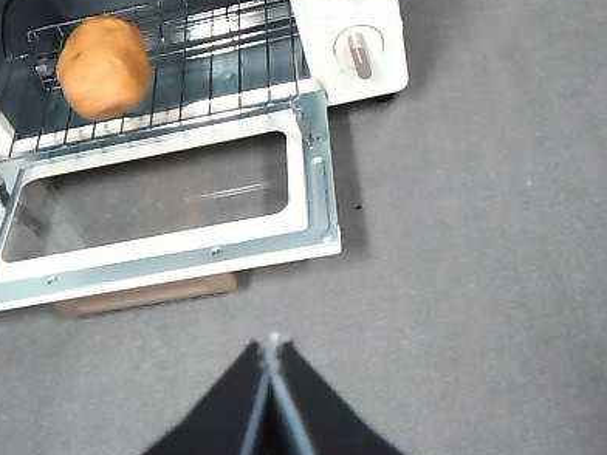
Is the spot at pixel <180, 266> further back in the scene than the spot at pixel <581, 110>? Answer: Nope.
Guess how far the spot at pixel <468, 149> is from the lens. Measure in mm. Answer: 539
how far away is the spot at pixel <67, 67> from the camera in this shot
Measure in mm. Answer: 495
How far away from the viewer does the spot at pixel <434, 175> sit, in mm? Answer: 530
